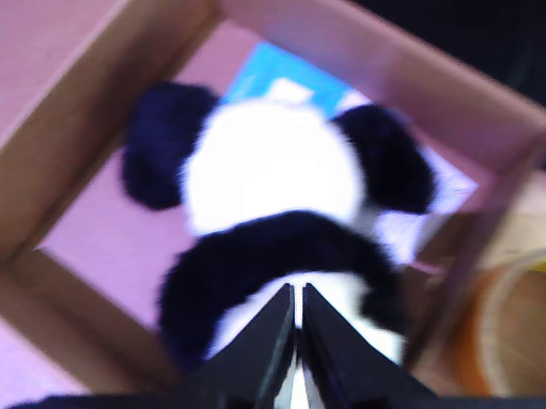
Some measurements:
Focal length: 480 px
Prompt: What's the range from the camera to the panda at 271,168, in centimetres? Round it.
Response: The panda at 271,168 has a depth from the camera of 20 cm.

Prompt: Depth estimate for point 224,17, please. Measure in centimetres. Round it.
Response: The distance between the lens and point 224,17 is 31 cm.

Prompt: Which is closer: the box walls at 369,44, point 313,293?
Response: Of the two, the box walls at 369,44 and point 313,293, the one nearest the camera is point 313,293.

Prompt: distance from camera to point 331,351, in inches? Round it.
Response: Point 331,351 lies at roughly 4 in from the camera.

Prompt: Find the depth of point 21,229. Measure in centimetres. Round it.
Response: Point 21,229 sits 27 cm from the camera.

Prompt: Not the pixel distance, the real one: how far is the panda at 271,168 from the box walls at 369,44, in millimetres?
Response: Between the panda at 271,168 and the box walls at 369,44, the distance is 89 mm.

